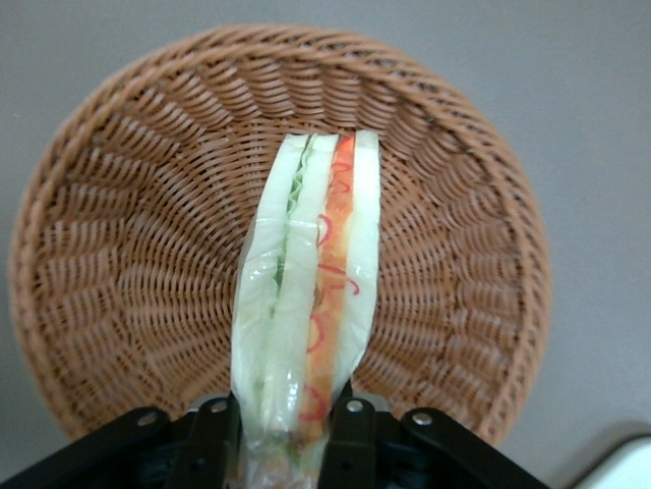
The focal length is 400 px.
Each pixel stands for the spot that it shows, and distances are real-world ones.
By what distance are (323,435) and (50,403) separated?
18.7cm

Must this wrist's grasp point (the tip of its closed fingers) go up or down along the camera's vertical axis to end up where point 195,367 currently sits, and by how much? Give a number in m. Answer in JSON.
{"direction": "down", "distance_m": 0.026}

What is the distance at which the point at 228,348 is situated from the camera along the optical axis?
0.858 feet

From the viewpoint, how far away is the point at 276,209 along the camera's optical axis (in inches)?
6.38

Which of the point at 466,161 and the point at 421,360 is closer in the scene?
the point at 466,161

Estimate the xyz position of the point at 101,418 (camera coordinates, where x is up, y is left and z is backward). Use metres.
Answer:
(-0.102, 0.138, -0.237)

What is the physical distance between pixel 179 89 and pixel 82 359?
0.169 metres

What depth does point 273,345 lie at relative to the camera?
0.442 ft

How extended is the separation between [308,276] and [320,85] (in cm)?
11.4

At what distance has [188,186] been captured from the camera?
0.798 feet

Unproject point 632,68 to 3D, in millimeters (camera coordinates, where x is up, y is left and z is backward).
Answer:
(113, -190, -246)

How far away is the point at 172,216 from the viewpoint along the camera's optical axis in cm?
24.6

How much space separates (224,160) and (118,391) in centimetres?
16.1

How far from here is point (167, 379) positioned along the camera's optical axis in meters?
0.266

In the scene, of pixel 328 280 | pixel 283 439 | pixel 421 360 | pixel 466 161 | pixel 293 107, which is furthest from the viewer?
pixel 421 360

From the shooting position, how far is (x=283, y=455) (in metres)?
0.124

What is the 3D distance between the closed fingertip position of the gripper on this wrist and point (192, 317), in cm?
12.1

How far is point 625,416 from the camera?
0.946 ft

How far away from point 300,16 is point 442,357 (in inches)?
9.19

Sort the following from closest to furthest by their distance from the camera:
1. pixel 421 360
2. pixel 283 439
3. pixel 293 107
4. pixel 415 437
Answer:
pixel 415 437 → pixel 283 439 → pixel 293 107 → pixel 421 360

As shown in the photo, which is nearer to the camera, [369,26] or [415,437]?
[415,437]

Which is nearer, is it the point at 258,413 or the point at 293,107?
the point at 258,413

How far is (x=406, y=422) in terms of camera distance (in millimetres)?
110

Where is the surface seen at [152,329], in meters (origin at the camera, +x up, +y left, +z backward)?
(-0.053, 0.116, -0.259)

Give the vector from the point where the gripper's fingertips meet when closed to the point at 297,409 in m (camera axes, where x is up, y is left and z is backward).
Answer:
(0.001, -0.002, 0.036)

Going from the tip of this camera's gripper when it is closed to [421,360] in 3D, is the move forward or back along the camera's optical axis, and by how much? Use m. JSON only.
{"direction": "forward", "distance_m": 0.098}

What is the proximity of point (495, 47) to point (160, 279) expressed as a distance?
0.257 metres
